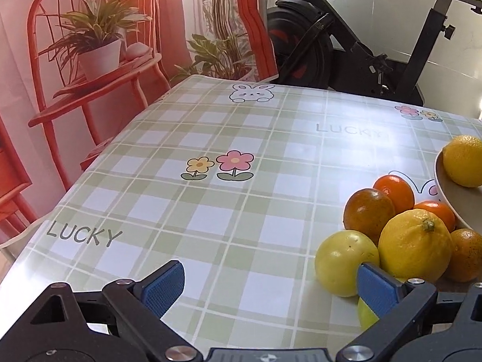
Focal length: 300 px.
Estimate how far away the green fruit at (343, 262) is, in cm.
20.0
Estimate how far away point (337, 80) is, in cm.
117.6
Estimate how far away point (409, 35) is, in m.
1.07
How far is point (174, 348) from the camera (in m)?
0.06
